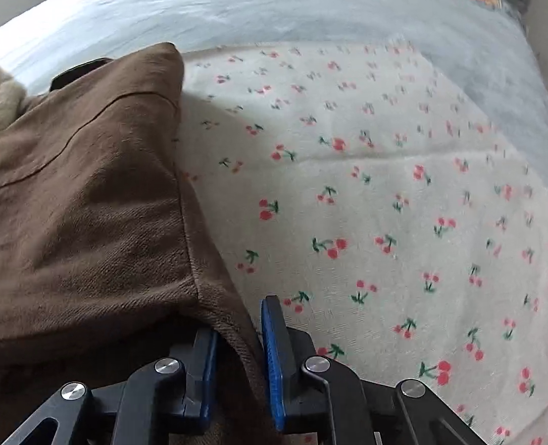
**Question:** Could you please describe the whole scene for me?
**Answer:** A piece of brown fabric, which looks like a garment, lies at the left on a white cloth with a small red and green cherry-like print. A plain pale bluish-grey surface shows along the top and upper right. Dark gripper parts with round metal fasteners reach in from the bottom edge.

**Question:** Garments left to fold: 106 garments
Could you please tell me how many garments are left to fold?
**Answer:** There are 106 garments left to fold.

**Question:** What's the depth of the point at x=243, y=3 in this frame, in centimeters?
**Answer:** roughly 39.4 centimetres

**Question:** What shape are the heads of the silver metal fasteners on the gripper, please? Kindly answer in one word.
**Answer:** Round

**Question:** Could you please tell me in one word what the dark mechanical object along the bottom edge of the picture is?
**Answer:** Gripper

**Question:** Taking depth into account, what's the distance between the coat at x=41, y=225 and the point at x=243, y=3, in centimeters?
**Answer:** roughly 44.5 centimetres

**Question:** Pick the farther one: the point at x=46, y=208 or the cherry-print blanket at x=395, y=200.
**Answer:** the cherry-print blanket at x=395, y=200

